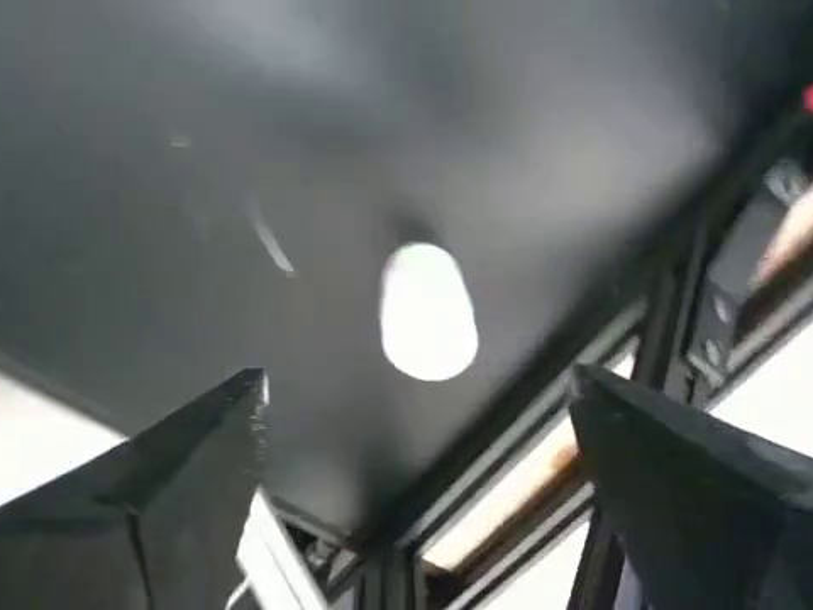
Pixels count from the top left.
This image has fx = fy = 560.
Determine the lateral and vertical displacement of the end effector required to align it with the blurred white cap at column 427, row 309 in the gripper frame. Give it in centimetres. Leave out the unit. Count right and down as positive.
(0.8, 2.0)
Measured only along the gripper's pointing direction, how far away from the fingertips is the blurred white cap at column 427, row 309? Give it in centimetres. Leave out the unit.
10.0
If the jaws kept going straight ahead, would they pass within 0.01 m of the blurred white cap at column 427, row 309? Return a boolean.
False
